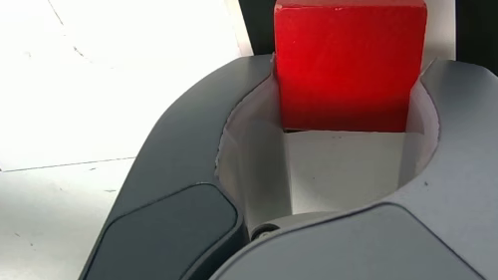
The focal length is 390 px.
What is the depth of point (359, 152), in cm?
18.3
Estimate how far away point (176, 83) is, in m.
0.17
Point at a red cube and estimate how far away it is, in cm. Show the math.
Position in the image: (348, 26)
Edges: (276, 51), (421, 51)
Apparent size = 421 - 276 = 145 px
True size: about 3.8 cm
Distance = focal length * true size / apparent size = 390 * 3.8 / 145 = 10.2 cm
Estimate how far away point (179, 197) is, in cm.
7.4
